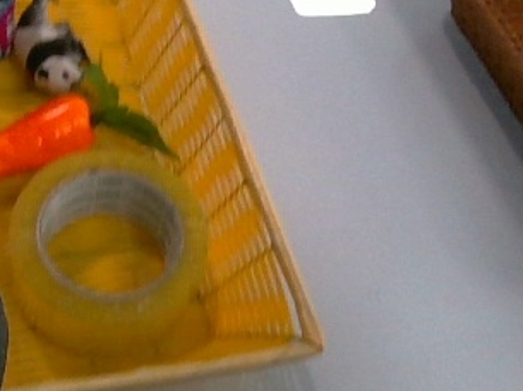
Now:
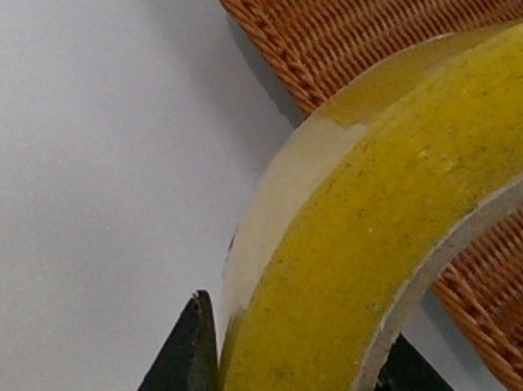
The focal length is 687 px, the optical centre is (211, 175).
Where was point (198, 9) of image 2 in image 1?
[424, 11]
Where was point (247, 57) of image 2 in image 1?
[454, 46]
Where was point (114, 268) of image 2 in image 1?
[351, 129]
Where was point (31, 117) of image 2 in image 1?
[307, 34]
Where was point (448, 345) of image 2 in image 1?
out of view
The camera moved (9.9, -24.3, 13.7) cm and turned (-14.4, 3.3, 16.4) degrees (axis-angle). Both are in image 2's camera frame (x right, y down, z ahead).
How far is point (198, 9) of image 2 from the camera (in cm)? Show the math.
Same point in image 1: (424, 11)
Lens distortion: small
With the camera's turn undone = (424, 11) rotated by (14.4, -3.3, -16.4) degrees = (317, -237)
Shift in y = -237 - 9 = -246 px
Pixels from centre = -237 - 175 = -412 px
Depth = (focal length × move down - pixels from centre × move ahead) / shift = (687 × (-24.3) - (-412) × 13.7) / (-246) = (-16694.1 - (-5644.4)) / (-246) = -11049.7 / (-246) = 44.9 cm
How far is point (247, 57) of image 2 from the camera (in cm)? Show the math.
Same point in image 1: (454, 46)
Lens distortion: small
With the camera's turn undone = (454, 46) rotated by (14.4, -3.3, -16.4) degrees = (356, -205)
Shift in y = -205 - 57 = -262 px
Pixels from centre = -205 - 175 = -380 px
Depth = (focal length × move down - pixels from centre × move ahead) / shift = (687 × (-24.3) - (-380) × 13.7) / (-262) = (-16694.1 - (-5206)) / (-262) = -11488.1 / (-262) = 43.8 cm
